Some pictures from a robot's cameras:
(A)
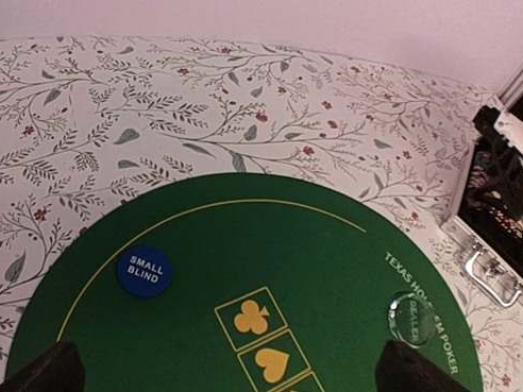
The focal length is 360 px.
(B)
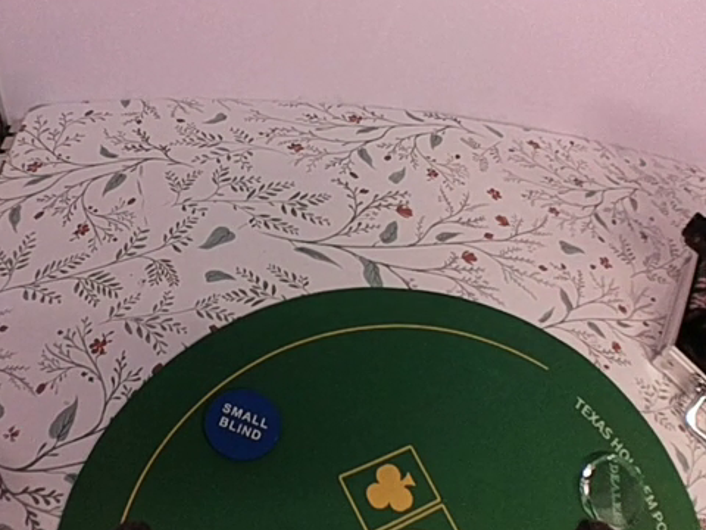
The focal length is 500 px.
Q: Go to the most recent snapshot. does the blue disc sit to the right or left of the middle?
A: Left.
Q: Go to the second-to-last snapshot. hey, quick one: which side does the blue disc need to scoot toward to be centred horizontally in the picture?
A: Right.
